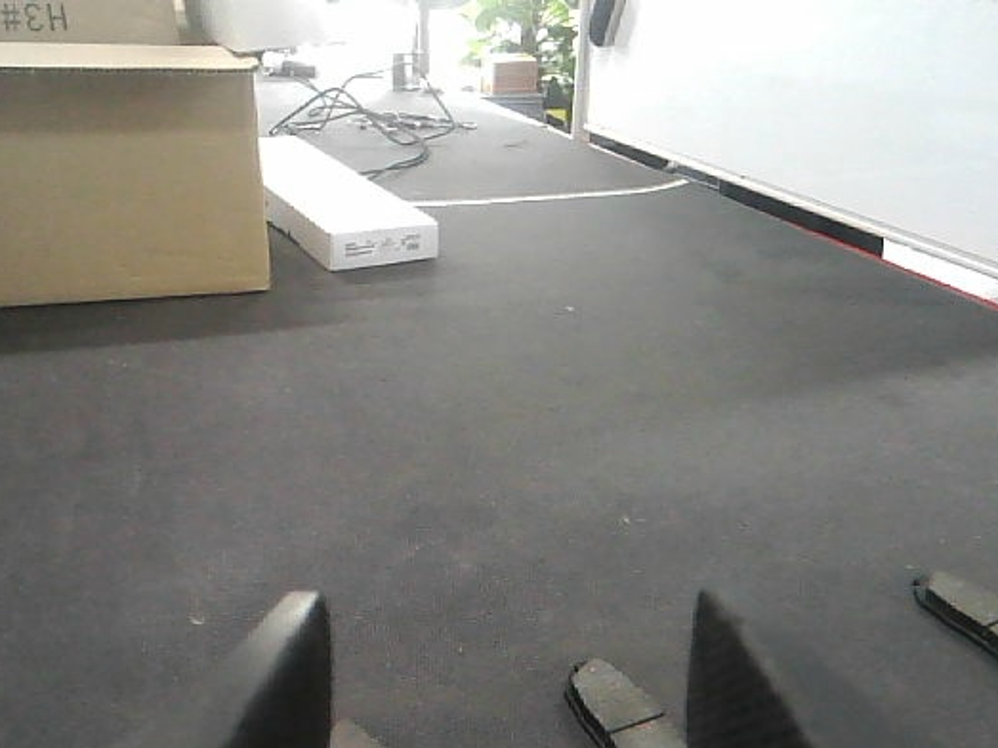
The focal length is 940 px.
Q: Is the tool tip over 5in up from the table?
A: Yes.
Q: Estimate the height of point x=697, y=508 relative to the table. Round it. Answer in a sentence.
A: It's 0in up.
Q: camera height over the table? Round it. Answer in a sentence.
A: It's 13in up.
